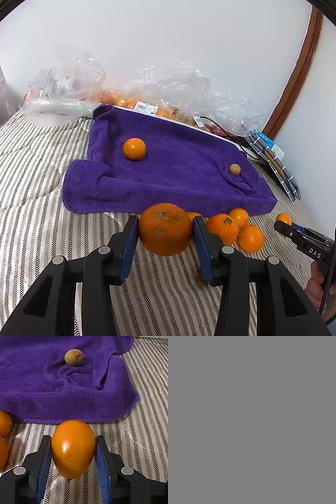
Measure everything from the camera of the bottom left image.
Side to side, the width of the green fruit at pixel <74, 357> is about 1.1 in.
